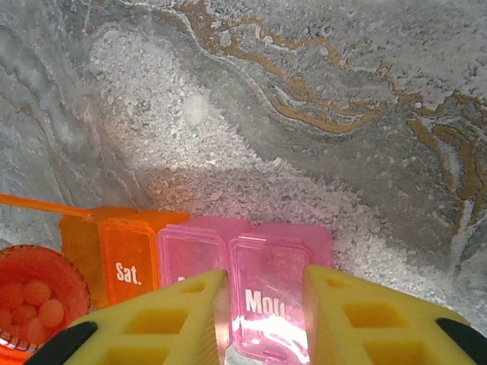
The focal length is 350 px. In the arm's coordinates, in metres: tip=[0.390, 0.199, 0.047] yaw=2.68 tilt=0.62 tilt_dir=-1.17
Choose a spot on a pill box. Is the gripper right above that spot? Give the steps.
Pill box: pixel (270, 280)
Going straight down, the gripper lands at: (275, 275)
Gap right in the image: about -0.001 m
Gap up in the image: about -0.002 m
Image right, in the arm's axes = (cos(yaw), sin(yaw)) = (cos(2.68), sin(2.68)) = (-0.895, 0.445)
Image up, in the arm's axes = (-sin(yaw), cos(yaw)) = (-0.445, -0.895)
Move = gap right * image right + gap up * image up = -0.001 * (-0.895, 0.445) + (-0.002) * (-0.445, -0.895) = (0.002, 0.001) m
New position = tip + move = (0.390, 0.199) + (0.002, 0.001) = (0.392, 0.200) m
Distance to move = sqrt(0.002^2 + 0.001^2) = 0.002 m
Lined up (within 0.02 m)? 0.002 < 0.02, so yes
